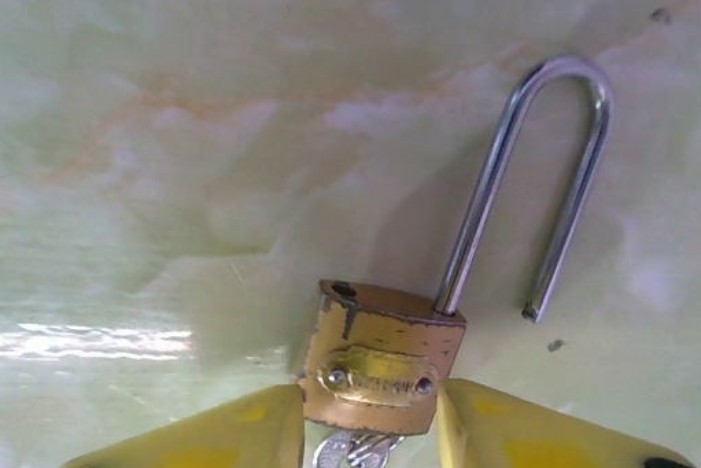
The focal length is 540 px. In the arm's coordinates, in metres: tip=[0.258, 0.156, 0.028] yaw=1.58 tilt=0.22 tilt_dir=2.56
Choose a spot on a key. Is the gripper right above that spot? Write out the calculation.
Key: at (354, 459)
Where the gripper would land: (364, 380)
Error right in the image: about -0.002 m
Error up in the image: about -0.023 m
Image right, in the arm's axes = (cos(yaw), sin(yaw)) = (cos(1.58), sin(1.58)) = (-0.009, 1.000)
Image up, in the arm's axes = (-sin(yaw), cos(yaw)) = (-1.000, -0.009)
Move = error right * image right + error up * image up = -0.002 * (-0.009, 1.000) + (-0.023) * (-1.000, -0.009) = (0.023, -0.002) m
Goal = tip + move = (0.258, 0.156) + (0.023, -0.002) = (0.281, 0.154) m
Distance to move = sqrt(0.023^2 + (-0.002)^2) = 0.023 m
Lined up (within 0.02 m)? 0.023 >= 0.02, so no
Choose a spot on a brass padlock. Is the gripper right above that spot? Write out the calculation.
Brass padlock: at (382, 349)
Where the gripper would land: (364, 380)
Error right in the image: about 0.003 m
Error up in the image: about 0.006 m
Image right, in the arm's axes = (cos(yaw), sin(yaw)) = (cos(1.58), sin(1.58)) = (-0.009, 1.000)
Image up, in the arm's axes = (-sin(yaw), cos(yaw)) = (-1.000, -0.009)
Move = error right * image right + error up * image up = 0.003 * (-0.009, 1.000) + 0.006 * (-1.000, -0.009) = (-0.006, 0.003) m
Goal = tip + move = (0.258, 0.156) + (-0.006, 0.003) = (0.252, 0.159) m
Distance to move = sqrt((-0.006)^2 + 0.003^2) = 0.007 m
Lined up (within 0.02 m)? 0.007 < 0.02, so yes
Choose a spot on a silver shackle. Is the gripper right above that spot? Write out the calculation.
Silver shackle: at (593, 153)
Where the gripper would land: (364, 380)
Error right in the image: about 0.049 m
Error up in the image: about 0.040 m
Image right, in the arm's axes = (cos(yaw), sin(yaw)) = (cos(1.58), sin(1.58)) = (-0.009, 1.000)
Image up, in the arm's axes = (-sin(yaw), cos(yaw)) = (-1.000, -0.009)
Move = error right * image right + error up * image up = 0.049 * (-0.009, 1.000) + 0.040 * (-1.000, -0.009) = (-0.040, 0.049) m
Goal = tip + move = (0.258, 0.156) + (-0.040, 0.049) = (0.218, 0.205) m
Distance to move = sqrt((-0.040)^2 + 0.049^2) = 0.063 m
Lined up (within 0.02 m)? 0.063 >= 0.02, so no
